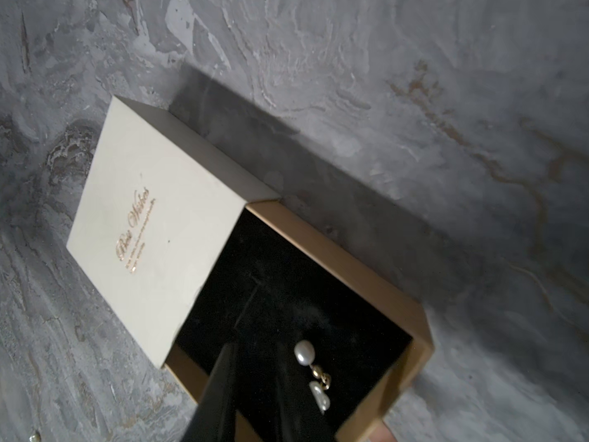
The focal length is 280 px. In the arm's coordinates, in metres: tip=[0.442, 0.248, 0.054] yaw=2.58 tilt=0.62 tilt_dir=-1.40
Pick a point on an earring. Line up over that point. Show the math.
Earring: at (305, 345)
Spot straight below the gripper: (286, 328)
Offset right in the picture ≈ 0.009 m
Offset up in the picture ≈ -0.004 m
Picture right, in the arm's axes = (cos(yaw), sin(yaw)) = (cos(2.58), sin(2.58)) = (-0.846, 0.533)
Picture up, in the arm's axes = (-sin(yaw), cos(yaw)) = (-0.533, -0.846)
Move = offset right × picture right + offset up × picture up = 0.009 × (-0.846, 0.533) + (-0.004) × (-0.533, -0.846) = (-0.005, 0.008) m
Goal = tip + move = (0.442, 0.248) + (-0.005, 0.008) = (0.437, 0.256) m
Length of the move = √((-0.005)² + 0.008²) = 0.009 m
Lined up before moving (within 0.02 m)? 0.009 < 0.02, so yes
